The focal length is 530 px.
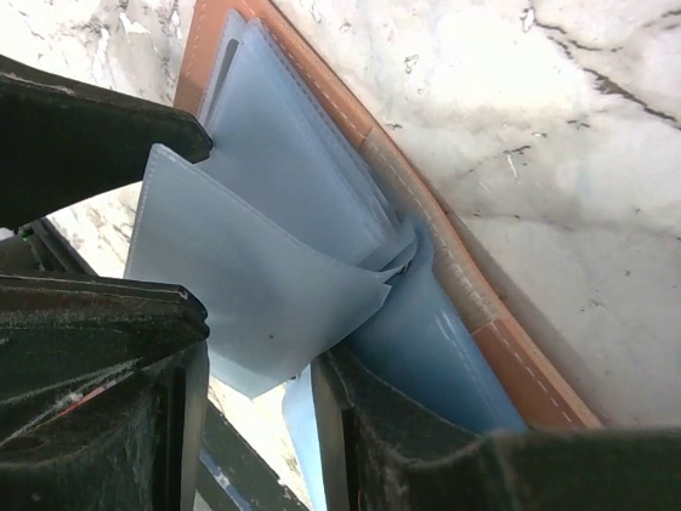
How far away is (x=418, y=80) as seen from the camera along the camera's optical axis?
97 millimetres

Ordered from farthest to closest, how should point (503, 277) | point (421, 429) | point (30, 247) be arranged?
1. point (30, 247)
2. point (503, 277)
3. point (421, 429)

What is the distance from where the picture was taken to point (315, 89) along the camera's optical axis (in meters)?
0.11

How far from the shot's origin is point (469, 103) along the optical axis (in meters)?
0.09

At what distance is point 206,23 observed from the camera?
134 mm

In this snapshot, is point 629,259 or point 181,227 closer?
point 629,259

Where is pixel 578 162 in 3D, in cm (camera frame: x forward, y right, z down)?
(8.3, 3.5, -1.4)

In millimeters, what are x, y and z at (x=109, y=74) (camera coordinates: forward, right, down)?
(197, -89, -70)

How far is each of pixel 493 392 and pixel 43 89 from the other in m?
0.11

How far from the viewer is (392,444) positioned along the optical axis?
0.07 meters

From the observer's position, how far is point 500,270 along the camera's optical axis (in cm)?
10.0

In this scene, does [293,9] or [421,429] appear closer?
[421,429]

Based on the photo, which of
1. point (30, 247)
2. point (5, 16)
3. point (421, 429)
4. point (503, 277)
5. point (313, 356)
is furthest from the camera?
point (30, 247)

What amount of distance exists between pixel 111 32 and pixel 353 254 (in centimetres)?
13.6

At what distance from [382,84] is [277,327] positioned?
0.06 m

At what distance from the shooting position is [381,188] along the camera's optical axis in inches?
4.35

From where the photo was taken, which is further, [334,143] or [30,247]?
[30,247]

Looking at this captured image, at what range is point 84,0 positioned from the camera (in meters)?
0.19

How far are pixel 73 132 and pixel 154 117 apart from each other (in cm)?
2.0

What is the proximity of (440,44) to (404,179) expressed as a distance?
0.083ft

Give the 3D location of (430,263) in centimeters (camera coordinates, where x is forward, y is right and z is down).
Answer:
(10.5, 1.7, 0.2)

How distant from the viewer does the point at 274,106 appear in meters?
0.12
